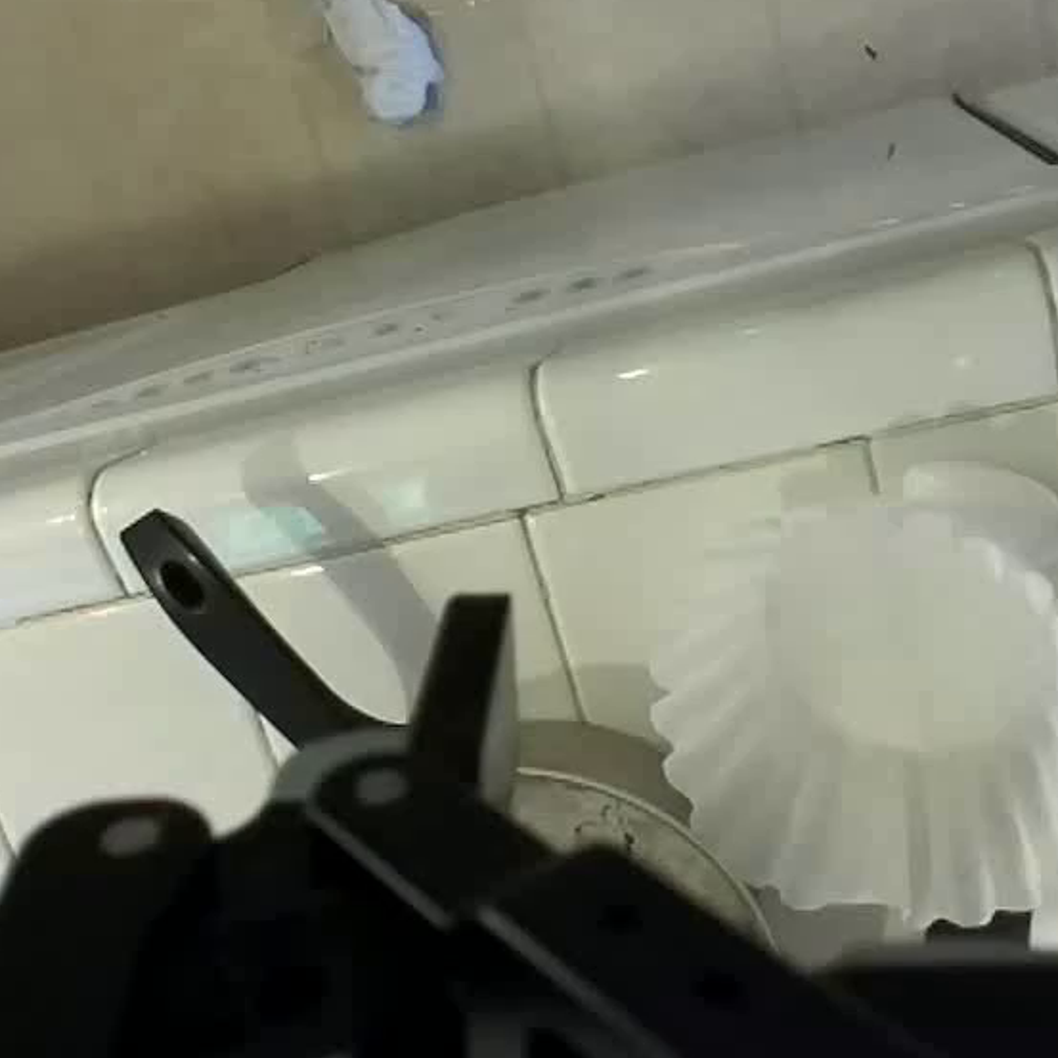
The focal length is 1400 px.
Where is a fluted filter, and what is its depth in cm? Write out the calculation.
Pixel: (886, 726)
Edge pixels: (879, 502), (894, 907)
Span in pixels = √((894 − 879)² + (907 − 502)²) = 405 px
Physical span ≈ 12.0 cm
Depth = focal length × physical span ÷ span in pixels = 1400 × 12.0 ÷ 405 = 41.5 cm
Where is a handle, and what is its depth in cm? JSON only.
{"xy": [198, 592], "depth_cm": 42.0}
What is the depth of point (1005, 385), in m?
0.41
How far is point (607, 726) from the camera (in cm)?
46.4
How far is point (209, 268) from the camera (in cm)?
142.5
